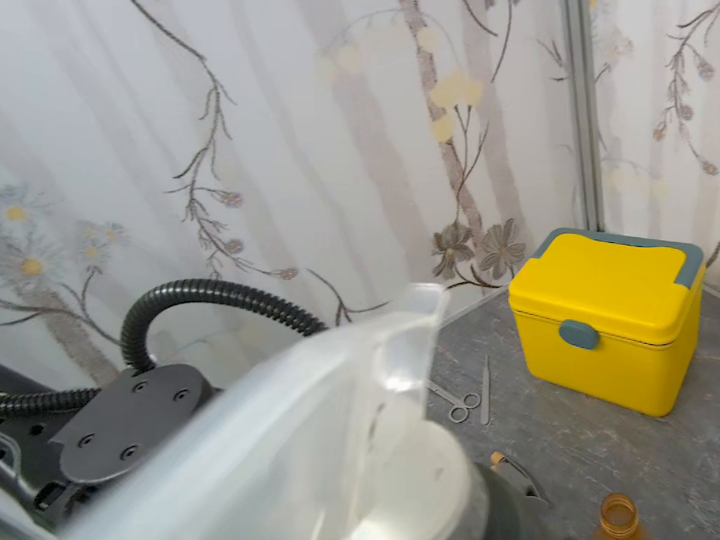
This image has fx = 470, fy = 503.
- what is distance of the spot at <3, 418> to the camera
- 0.320 m or so.
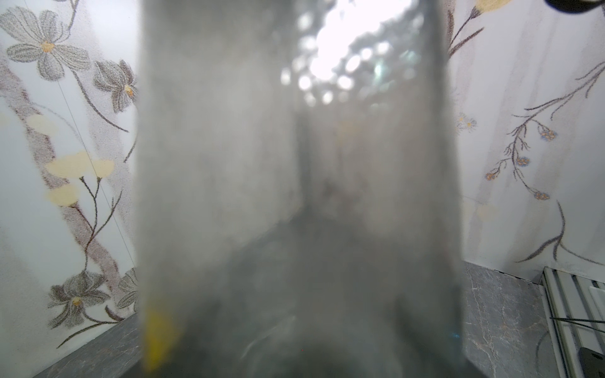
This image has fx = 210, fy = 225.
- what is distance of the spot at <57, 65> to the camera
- 0.365 m or so.
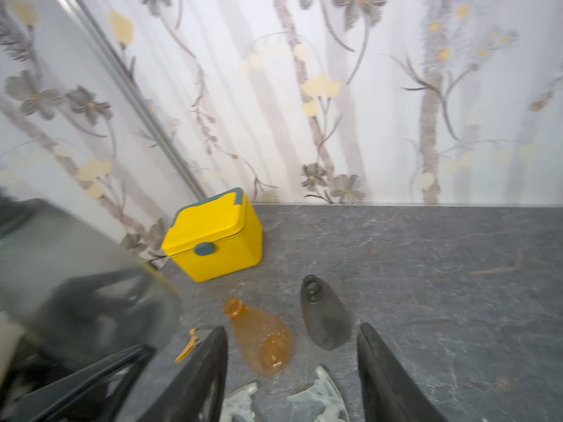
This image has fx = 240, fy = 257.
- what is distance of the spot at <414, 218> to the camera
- 0.563 m or so.
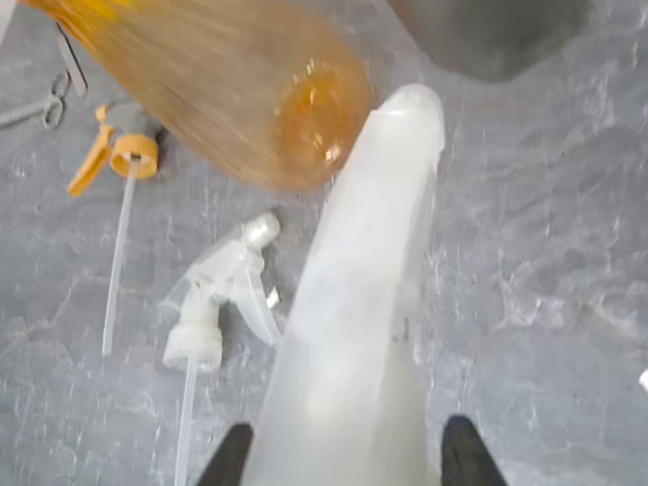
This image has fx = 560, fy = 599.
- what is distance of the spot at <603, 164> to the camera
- 0.237 m or so.
